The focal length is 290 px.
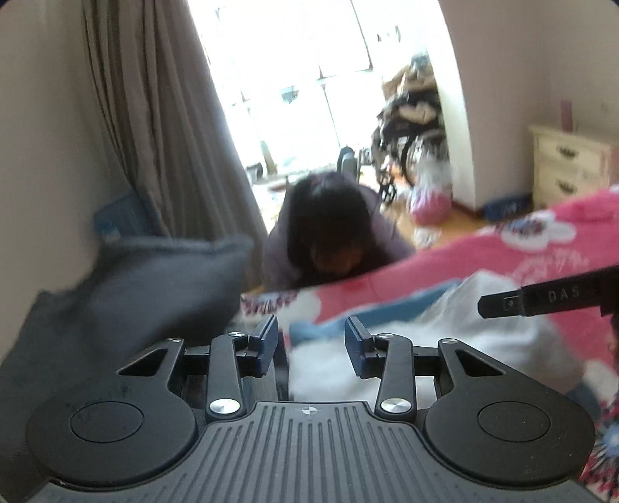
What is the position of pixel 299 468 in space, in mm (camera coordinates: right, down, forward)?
(-2, 40, 46)

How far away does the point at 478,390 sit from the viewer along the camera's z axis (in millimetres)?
63

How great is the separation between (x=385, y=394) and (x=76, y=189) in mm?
1308

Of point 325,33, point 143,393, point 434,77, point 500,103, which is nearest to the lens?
point 143,393

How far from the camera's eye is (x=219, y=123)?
108.2cm

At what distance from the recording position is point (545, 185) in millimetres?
1103

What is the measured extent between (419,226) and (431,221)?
7.9cm

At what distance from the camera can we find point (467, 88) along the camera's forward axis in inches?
43.17

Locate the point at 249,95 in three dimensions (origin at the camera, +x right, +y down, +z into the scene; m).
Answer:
(-0.512, -1.384, 2.179)

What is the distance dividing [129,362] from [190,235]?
4.217 feet

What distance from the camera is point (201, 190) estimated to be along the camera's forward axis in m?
1.159

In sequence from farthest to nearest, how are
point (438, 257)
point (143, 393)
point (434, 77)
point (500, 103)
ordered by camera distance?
point (434, 77)
point (500, 103)
point (438, 257)
point (143, 393)

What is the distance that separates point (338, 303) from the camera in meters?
0.524

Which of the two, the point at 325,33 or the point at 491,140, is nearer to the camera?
the point at 491,140

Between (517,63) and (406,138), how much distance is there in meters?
0.841

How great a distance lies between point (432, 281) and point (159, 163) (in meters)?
1.113

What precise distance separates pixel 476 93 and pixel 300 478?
1.577m

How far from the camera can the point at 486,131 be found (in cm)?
117.9

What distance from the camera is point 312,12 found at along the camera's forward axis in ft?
6.151

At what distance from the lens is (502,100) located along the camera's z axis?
108.4 cm

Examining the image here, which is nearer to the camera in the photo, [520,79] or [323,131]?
[520,79]

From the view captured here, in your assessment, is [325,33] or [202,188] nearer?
[202,188]

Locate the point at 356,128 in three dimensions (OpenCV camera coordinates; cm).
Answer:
(39.8, -113.6, 235.9)
